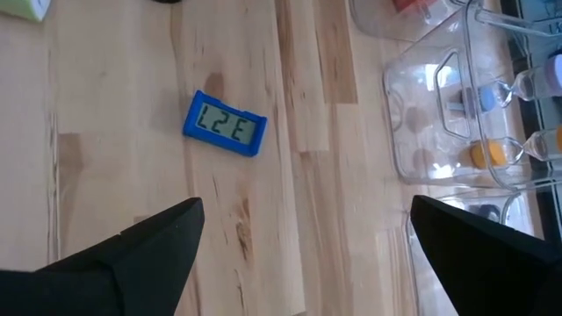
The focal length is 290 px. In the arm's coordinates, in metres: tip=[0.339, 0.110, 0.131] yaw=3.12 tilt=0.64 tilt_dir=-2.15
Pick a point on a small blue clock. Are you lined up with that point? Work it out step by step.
Small blue clock: at (221, 125)
Spot straight below the gripper: (236, 206)
Offset right in the picture ≈ -0.018 m
Offset up in the picture ≈ 0.065 m
Picture right, in the arm's axes = (cos(yaw), sin(yaw)) = (cos(3.12), sin(3.12)) = (-1.000, 0.022)
Picture up, in the arm's axes = (-sin(yaw), cos(yaw)) = (-0.022, -1.000)
Move = offset right × picture right + offset up × picture up = -0.018 × (-1.000, 0.022) + 0.065 × (-0.022, -1.000) = (0.017, -0.065) m
New position = tip + move = (0.339, 0.110) + (0.017, -0.065) = (0.356, 0.045) m
Length of the move = √(0.017² + (-0.065)²) = 0.067 m
Lined up (within 0.02 m)? 0.067 ≥ 0.02, so no
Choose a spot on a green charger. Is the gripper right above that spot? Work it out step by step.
Green charger: at (36, 12)
Spot straight below the gripper: (236, 206)
Offset right in the picture ≈ -0.145 m
Offset up in the picture ≈ 0.125 m
Picture right, in the arm's axes = (cos(yaw), sin(yaw)) = (cos(3.12), sin(3.12)) = (-1.000, 0.022)
Picture up, in the arm's axes = (-sin(yaw), cos(yaw)) = (-0.022, -1.000)
Move = offset right × picture right + offset up × picture up = -0.145 × (-1.000, 0.022) + 0.125 × (-0.022, -1.000) = (0.142, -0.128) m
New position = tip + move = (0.339, 0.110) + (0.142, -0.128) = (0.481, -0.018) m
Length of the move = √(0.142² + (-0.128)²) = 0.191 m
Lined up (within 0.02 m)? 0.191 ≥ 0.02, so no
